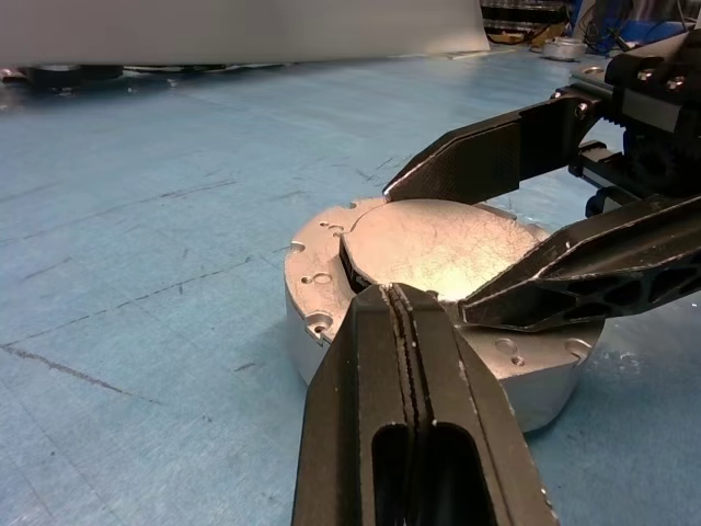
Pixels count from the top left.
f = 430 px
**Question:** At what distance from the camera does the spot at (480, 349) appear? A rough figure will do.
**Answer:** 10cm.

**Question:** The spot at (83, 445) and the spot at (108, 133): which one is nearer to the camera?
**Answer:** The spot at (83, 445).

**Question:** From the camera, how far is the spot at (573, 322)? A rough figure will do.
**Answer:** 11cm.

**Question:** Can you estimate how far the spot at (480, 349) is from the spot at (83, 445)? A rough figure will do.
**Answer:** 11cm.

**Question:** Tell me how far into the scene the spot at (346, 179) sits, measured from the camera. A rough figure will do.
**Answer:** 29cm.

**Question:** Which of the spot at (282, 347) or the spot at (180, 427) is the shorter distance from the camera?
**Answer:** The spot at (180, 427).

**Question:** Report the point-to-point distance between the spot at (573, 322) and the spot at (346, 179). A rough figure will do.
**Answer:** 20cm.

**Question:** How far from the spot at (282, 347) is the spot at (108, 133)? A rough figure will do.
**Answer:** 30cm.

